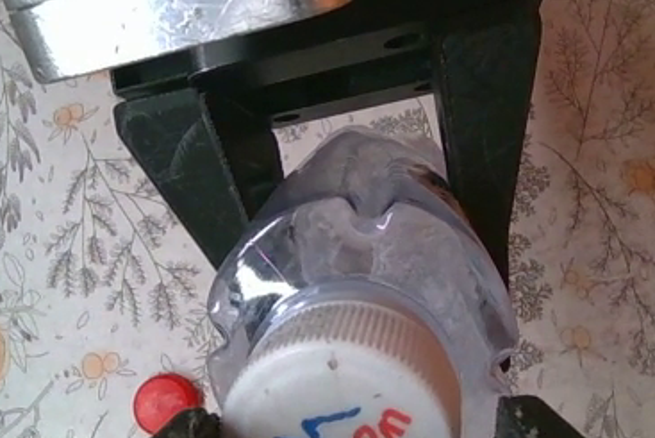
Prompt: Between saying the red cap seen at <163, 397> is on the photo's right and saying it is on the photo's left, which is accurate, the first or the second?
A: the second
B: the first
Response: A

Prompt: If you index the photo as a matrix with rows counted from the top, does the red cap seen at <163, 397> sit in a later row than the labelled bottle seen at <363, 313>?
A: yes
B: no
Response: A

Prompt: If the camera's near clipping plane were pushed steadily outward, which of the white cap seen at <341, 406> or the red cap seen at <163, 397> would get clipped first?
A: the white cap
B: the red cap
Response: A

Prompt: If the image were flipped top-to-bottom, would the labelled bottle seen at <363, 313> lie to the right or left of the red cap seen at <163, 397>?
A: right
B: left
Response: A

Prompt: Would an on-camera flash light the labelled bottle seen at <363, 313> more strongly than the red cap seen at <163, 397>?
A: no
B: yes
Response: B

